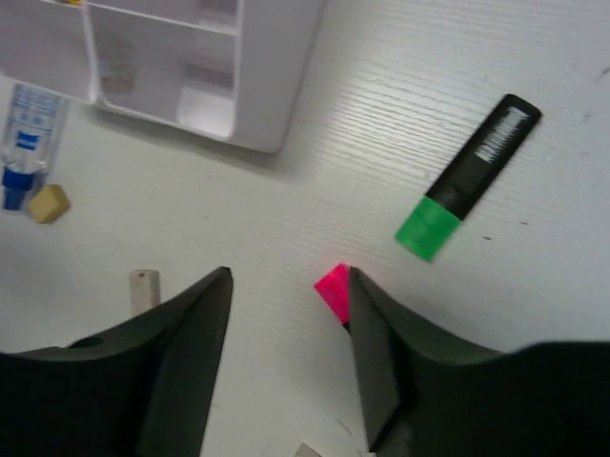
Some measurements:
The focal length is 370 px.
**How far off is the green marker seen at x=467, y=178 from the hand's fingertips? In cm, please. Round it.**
13

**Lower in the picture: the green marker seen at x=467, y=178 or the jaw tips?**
the jaw tips

